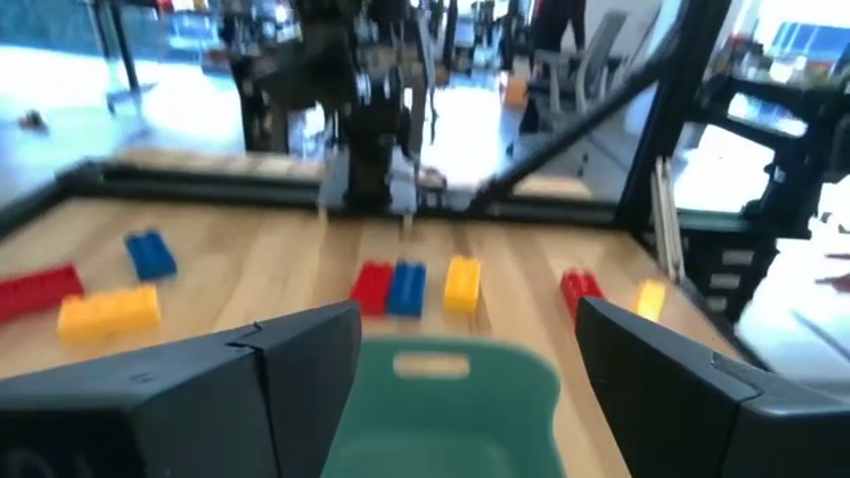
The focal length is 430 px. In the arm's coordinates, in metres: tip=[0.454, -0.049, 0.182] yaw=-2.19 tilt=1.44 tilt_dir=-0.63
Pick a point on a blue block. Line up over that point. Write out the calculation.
Blue block: pixel (154, 264)
Spot straight below the gripper: below the picture
Gap right in the picture ≈ -0.257 m
Gap up in the picture ≈ 0.261 m
Picture right, in the arm's axes = (cos(yaw), sin(yaw)) = (cos(-2.19), sin(-2.19)) = (-0.580, -0.814)
Picture up, in the arm's axes = (-sin(yaw), cos(yaw)) = (0.814, -0.580)
Move = gap right × picture right + gap up × picture up = -0.257 × (-0.580, -0.814) + 0.261 × (0.814, -0.580) = (0.362, 0.058) m
Target = tip + move = (0.454, -0.049) + (0.362, 0.058) = (0.816, 0.009) m
Distance to move = √(0.362² + 0.058²) = 0.367 m
Lined up already (within 0.02 m)? 0.367 ≥ 0.02, so no
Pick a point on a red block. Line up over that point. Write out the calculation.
Red block: pixel (33, 292)
Spot straight below the gripper: below the picture
Gap right in the picture ≈ -0.320 m
Gap up in the picture ≈ 0.201 m
Picture right, in the arm's axes = (cos(yaw), sin(yaw)) = (cos(-2.19), sin(-2.19)) = (-0.580, -0.814)
Picture up, in the arm's axes = (-sin(yaw), cos(yaw)) = (0.814, -0.580)
Move = gap right × picture right + gap up × picture up = -0.320 × (-0.580, -0.814) + 0.201 × (0.814, -0.580) = (0.349, 0.144) m
Target = tip + move = (0.454, -0.049) + (0.349, 0.144) = (0.803, 0.095) m
Distance to move = √(0.349² + 0.144²) = 0.378 m
Lined up already (within 0.02 m)? 0.378 ≥ 0.02, so no
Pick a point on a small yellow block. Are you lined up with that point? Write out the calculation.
Small yellow block: pixel (104, 314)
Spot straight below the gripper: below the picture
Gap right in the picture ≈ -0.252 m
Gap up in the picture ≈ 0.183 m
Picture right, in the arm's axes = (cos(yaw), sin(yaw)) = (cos(-2.19), sin(-2.19)) = (-0.580, -0.814)
Picture up, in the arm's axes = (-sin(yaw), cos(yaw)) = (0.814, -0.580)
Move = gap right × picture right + gap up × picture up = -0.252 × (-0.580, -0.814) + 0.183 × (0.814, -0.580) = (0.295, 0.099) m
Target = tip + move = (0.454, -0.049) + (0.295, 0.099) = (0.749, 0.050) m
Distance to move = √(0.295² + 0.099²) = 0.311 m
Lined up (within 0.02 m)? 0.311 ≥ 0.02, so no
